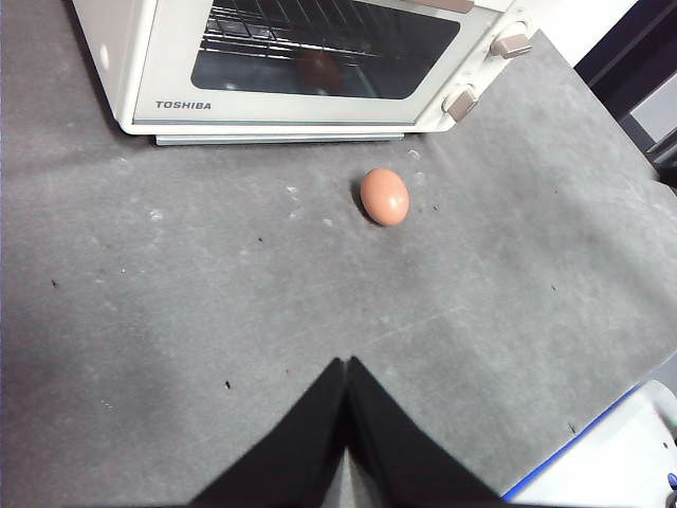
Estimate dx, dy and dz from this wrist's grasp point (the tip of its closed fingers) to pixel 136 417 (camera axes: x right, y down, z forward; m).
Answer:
(-0.123, 0.065, 0.159)

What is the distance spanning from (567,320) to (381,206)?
0.255 m

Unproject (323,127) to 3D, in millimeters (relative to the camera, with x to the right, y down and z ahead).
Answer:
(-22, -120, 453)

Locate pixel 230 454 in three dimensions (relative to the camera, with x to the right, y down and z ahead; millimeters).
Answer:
(-71, 122, 295)

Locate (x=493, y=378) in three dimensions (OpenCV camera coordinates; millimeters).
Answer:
(132, 111, 432)

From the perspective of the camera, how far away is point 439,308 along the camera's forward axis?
0.448 m

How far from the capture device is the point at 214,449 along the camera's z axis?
29.3 cm

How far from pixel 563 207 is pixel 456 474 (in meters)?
0.662

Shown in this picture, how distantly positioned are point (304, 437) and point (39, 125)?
367 mm

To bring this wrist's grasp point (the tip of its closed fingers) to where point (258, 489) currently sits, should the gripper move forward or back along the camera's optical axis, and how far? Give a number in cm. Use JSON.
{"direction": "back", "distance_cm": 5.3}

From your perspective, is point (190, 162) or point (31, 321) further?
point (190, 162)

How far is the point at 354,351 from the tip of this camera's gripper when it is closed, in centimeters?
25.8

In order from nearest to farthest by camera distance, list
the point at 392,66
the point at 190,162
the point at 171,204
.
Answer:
the point at 171,204 < the point at 190,162 < the point at 392,66

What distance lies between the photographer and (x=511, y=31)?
0.444m

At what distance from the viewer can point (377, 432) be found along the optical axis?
0.082 m

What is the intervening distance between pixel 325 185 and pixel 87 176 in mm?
202

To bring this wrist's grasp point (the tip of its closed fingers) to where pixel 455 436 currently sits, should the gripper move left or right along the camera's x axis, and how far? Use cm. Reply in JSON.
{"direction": "right", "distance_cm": 8.5}

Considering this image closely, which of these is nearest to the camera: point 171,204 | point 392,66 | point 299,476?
point 299,476

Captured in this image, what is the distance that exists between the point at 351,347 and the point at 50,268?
0.214 meters

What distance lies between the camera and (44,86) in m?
0.371

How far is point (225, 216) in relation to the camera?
0.388 metres

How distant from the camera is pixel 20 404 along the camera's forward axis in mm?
258

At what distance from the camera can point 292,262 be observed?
0.395 meters

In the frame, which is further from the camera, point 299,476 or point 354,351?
point 354,351

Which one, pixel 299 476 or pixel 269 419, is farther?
pixel 269 419

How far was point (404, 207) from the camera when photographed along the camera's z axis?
1.508ft

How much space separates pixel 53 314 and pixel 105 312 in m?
0.028
